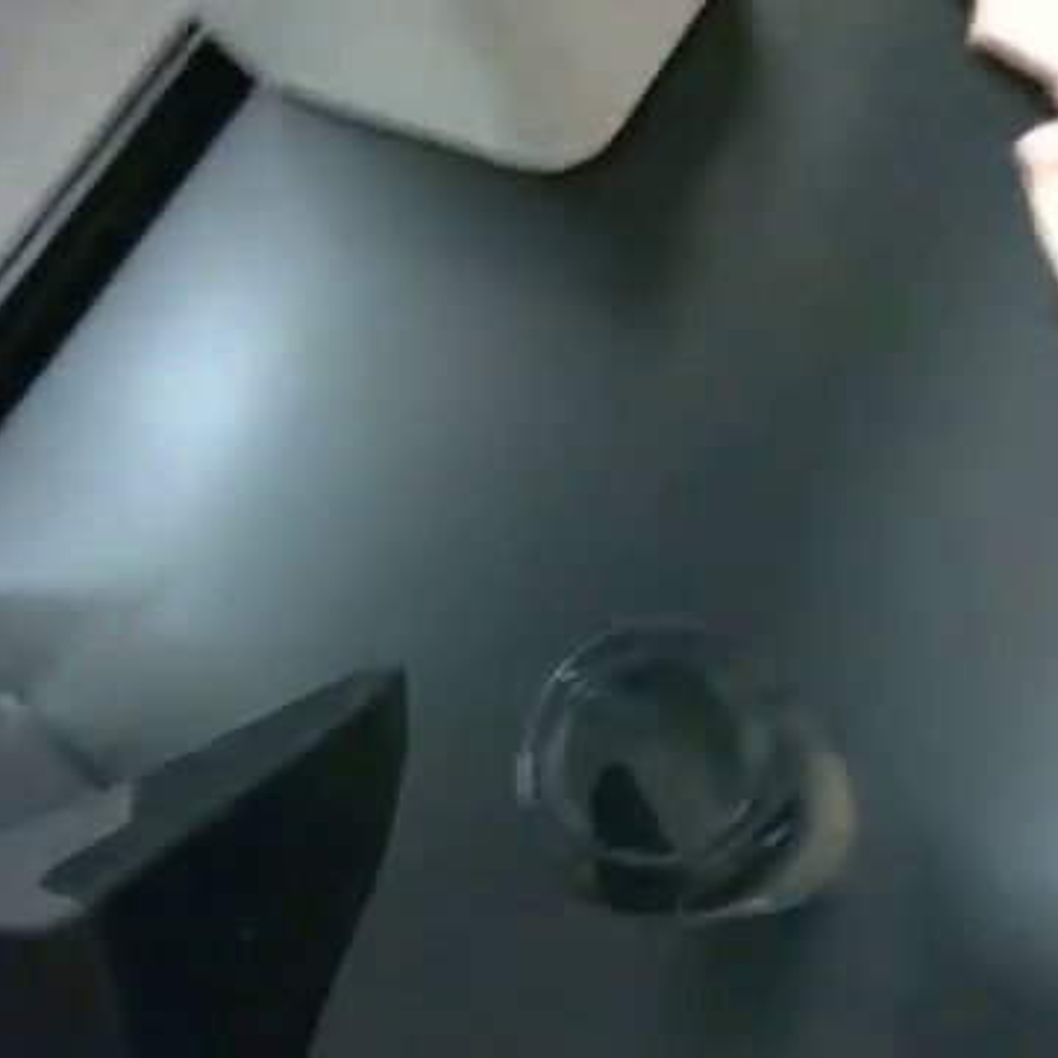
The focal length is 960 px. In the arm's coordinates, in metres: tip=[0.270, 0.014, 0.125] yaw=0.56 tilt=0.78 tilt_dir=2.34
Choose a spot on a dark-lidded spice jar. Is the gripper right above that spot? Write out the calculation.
Dark-lidded spice jar: pixel (686, 771)
Where the gripper would land: (780, 752)
Offset right in the picture ≈ -0.014 m
Offset up in the picture ≈ -0.003 m
Picture right, in the arm's axes = (cos(yaw), sin(yaw)) = (cos(0.56), sin(0.56)) = (0.847, 0.531)
Picture up, in the arm's axes = (-sin(yaw), cos(yaw)) = (-0.531, 0.847)
Move = offset right * picture right + offset up * picture up = -0.014 * (0.847, 0.531) + (-0.003) * (-0.531, 0.847) = (-0.010, -0.010) m
Goal = tip + move = (0.270, 0.014) + (-0.010, -0.010) = (0.260, 0.004) m
Distance to move = sqrt((-0.010)^2 + (-0.010)^2) = 0.014 m
Lined up (within 0.02 m)? 0.014 < 0.02, so yes
